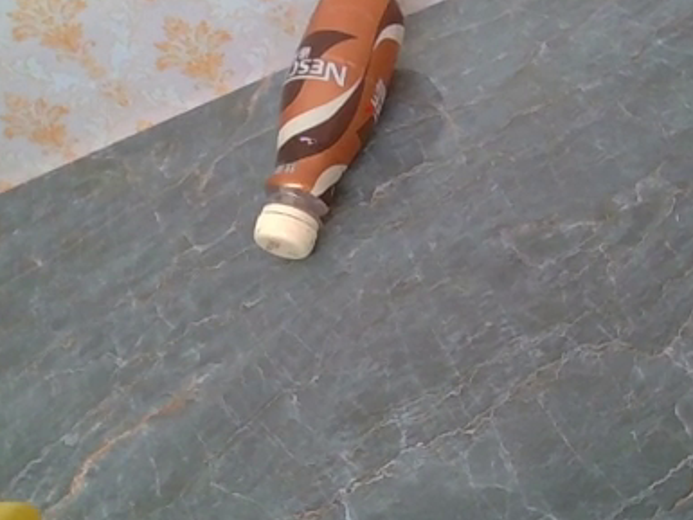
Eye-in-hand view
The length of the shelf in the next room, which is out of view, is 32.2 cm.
**Work out how far the brown-red bottle at x=330, y=90 is from the camera's viewpoint. Tell me briefly.**
0.381 m or so.

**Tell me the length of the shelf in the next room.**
32.2 cm

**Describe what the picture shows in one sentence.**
A brown and orange Nescafé bottle with a cream cap lies on its side on a grey marble-patterned surface, beside an area with an orange floral pattern.

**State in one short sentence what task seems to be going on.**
The robot or hand-held gripper seems to be about to pick up an item lying on the counter.

**How much more depth does the spot at x=119, y=337 have than the spot at x=611, y=195? Tell me briefly.**
The spot at x=119, y=337 is 0.099 m farther back.

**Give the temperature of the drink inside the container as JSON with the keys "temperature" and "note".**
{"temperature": null, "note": "The photo can't show how warm or cold the drink is."}

